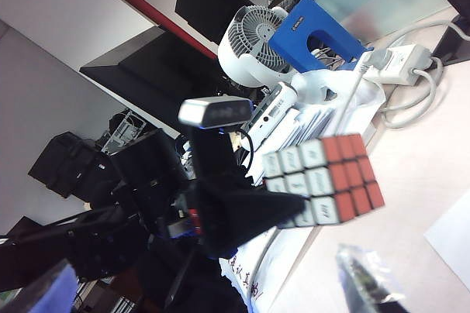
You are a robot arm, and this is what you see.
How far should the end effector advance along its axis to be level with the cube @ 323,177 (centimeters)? 12.0
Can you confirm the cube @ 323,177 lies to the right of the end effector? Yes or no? yes
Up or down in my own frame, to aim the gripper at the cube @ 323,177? down
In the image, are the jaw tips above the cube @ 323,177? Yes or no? no
